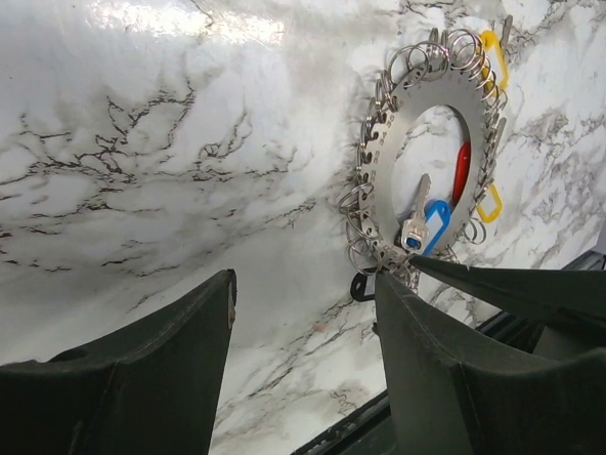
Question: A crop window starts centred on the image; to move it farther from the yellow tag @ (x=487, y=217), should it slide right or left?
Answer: left

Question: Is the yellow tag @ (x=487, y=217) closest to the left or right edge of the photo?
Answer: right

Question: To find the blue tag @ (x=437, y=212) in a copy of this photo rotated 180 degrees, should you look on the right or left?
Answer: left

